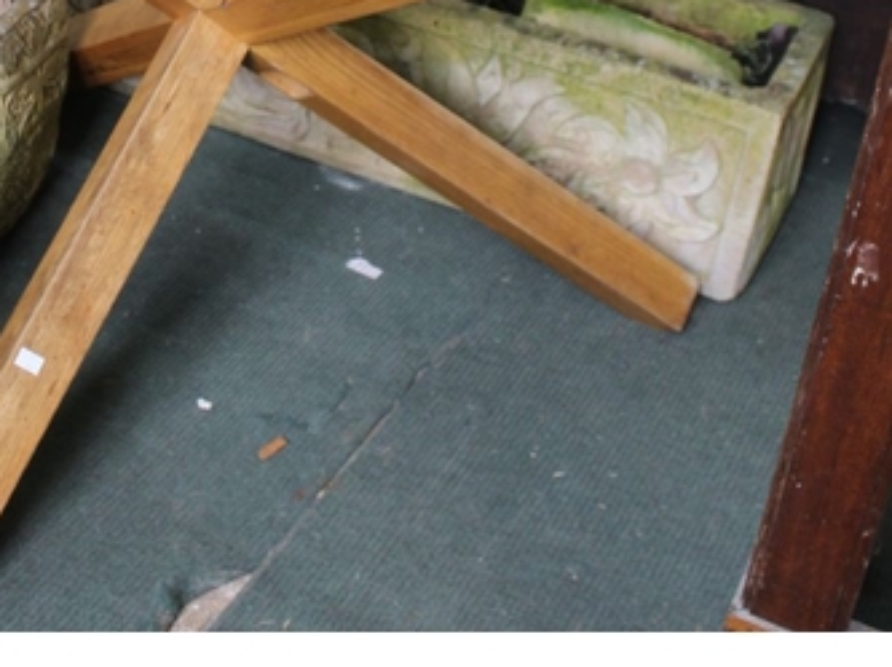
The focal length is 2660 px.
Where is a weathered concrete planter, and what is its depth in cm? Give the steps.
Pixel: (590, 105)
Opposite edges: (76, 4), (804, 143)
Apparent size = √((804 - 76)² + (143 - 4)²) = 741 px
Real size ≈ 73.0 cm
Distance from the camera = focal length · real size / apparent size = 2660 · 73.0 / 741 = 262.1 cm
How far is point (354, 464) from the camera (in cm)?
239.1
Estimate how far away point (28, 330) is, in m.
2.30
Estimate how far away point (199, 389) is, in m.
2.46
